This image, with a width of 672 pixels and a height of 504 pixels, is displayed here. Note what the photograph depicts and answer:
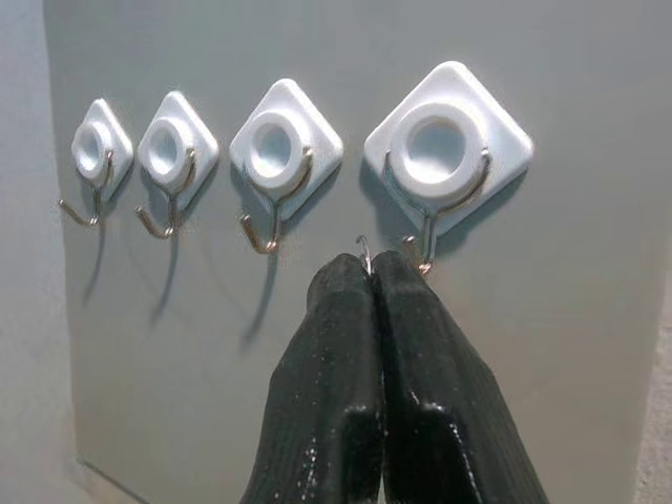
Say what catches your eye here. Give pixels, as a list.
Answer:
- key ring (365, 254)

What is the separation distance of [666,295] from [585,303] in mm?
18

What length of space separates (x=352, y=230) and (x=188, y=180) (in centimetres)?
8.4

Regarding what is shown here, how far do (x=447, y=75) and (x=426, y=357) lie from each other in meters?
0.091

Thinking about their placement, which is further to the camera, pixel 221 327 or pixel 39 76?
pixel 39 76

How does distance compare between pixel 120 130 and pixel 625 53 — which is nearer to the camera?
pixel 625 53

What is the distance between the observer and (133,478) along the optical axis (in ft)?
0.819

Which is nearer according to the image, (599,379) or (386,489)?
(386,489)

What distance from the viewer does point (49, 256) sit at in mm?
269

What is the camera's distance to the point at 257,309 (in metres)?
0.179

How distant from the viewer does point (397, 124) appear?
131 mm

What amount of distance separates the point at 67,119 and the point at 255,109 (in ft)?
0.448

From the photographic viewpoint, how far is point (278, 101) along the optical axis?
0.516 ft

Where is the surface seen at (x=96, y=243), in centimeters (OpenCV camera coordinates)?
(-13.4, -0.2, 23.7)

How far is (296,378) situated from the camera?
6.1 centimetres

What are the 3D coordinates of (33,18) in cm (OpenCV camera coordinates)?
(-17.0, -12.9, 24.1)

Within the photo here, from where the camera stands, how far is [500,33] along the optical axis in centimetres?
11.6

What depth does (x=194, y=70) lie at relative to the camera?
0.586 ft
